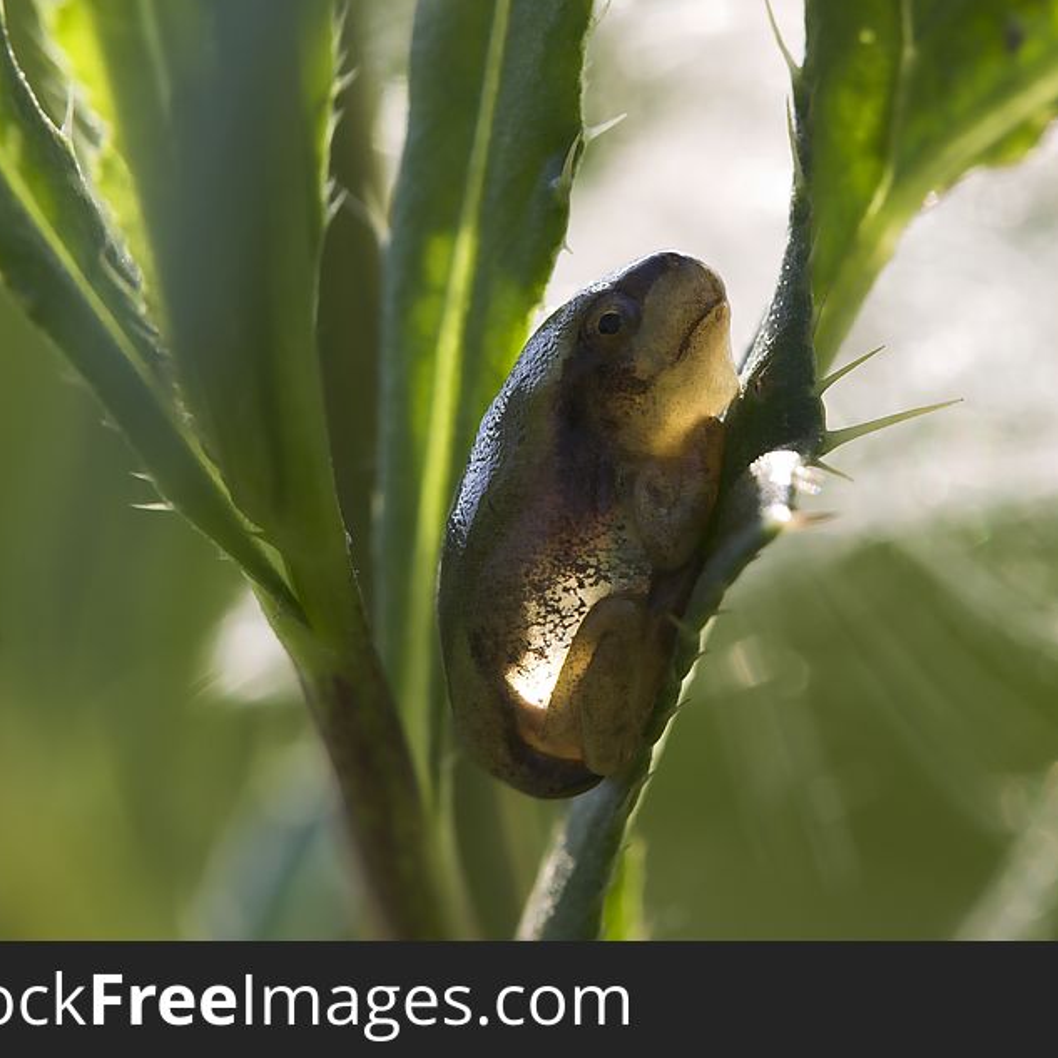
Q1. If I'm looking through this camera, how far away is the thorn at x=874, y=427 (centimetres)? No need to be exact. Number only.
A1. 7

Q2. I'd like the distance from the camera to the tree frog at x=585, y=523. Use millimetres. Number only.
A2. 87

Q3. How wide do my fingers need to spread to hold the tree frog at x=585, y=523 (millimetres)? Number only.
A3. 8

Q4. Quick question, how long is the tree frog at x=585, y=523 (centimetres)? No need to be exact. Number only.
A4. 2

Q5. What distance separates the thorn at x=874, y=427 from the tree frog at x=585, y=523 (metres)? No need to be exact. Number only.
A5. 0.02

